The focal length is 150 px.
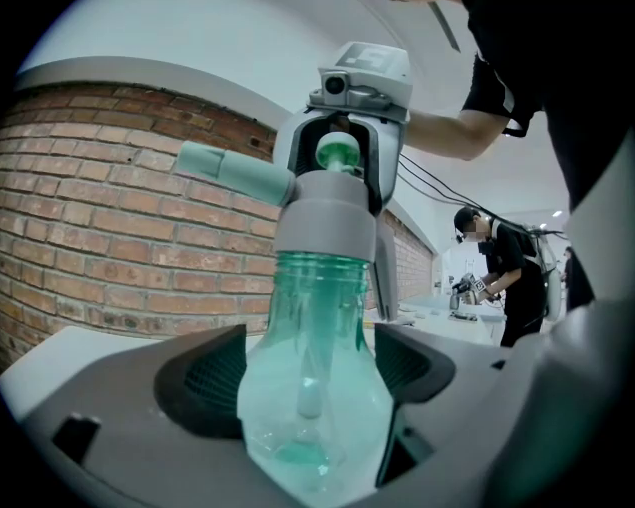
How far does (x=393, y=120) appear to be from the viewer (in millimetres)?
108

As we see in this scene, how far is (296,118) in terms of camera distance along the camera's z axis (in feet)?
0.398

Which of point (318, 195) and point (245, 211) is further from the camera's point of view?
point (245, 211)

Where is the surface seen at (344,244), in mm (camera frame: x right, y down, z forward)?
(14, -5, 77)

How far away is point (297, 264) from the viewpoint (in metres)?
0.075

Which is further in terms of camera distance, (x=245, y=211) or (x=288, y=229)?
(x=245, y=211)

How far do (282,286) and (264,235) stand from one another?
1.355 feet

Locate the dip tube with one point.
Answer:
(309, 397)

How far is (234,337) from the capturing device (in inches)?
2.59

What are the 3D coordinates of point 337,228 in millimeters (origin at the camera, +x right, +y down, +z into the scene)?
(10, -13, 78)

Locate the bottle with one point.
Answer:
[317, 297]

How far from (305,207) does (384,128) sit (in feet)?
0.374

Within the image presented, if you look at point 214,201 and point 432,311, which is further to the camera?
point 432,311

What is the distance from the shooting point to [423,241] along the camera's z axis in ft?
5.518

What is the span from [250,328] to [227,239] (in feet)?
0.878

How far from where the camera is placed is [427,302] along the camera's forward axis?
1.100 meters

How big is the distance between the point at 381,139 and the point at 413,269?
172.4 centimetres

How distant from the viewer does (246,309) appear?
40.1cm

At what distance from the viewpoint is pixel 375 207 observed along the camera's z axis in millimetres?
100
